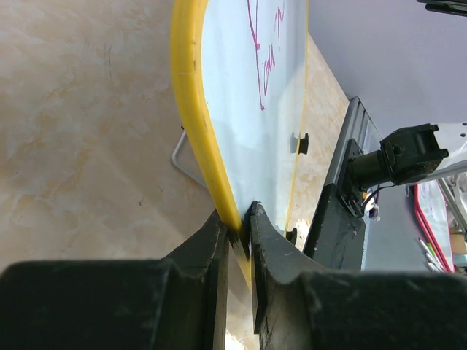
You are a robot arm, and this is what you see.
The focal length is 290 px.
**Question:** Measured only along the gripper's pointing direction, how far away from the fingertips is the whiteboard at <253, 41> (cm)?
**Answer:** about 3.6 centimetres

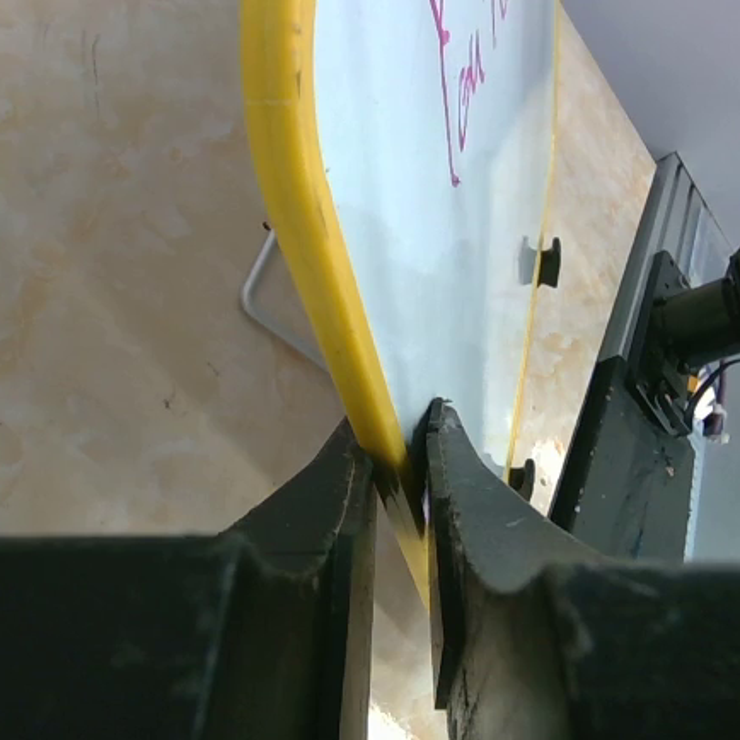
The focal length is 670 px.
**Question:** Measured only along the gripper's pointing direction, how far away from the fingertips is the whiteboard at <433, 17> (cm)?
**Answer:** about 3.8 centimetres

